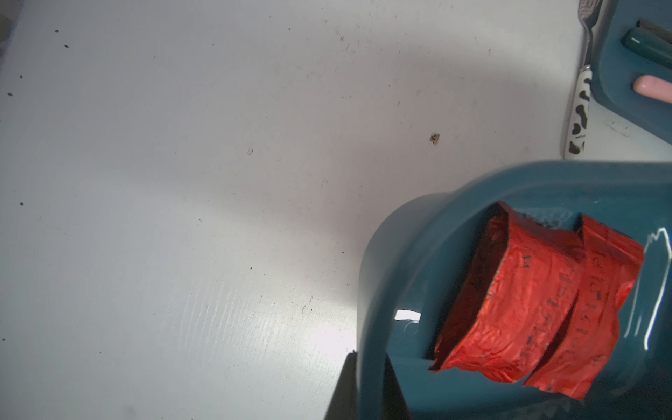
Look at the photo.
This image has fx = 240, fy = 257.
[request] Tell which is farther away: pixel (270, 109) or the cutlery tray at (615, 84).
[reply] I think the cutlery tray at (615, 84).
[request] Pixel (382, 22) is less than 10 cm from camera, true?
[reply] no
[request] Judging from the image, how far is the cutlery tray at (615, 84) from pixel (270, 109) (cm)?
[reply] Roughly 34.1 cm.
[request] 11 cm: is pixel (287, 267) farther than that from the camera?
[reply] yes
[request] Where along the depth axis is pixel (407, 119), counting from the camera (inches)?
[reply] The camera is 8.5 in from pixel (407, 119).
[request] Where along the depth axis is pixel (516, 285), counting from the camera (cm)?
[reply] The camera is 11.2 cm from pixel (516, 285).
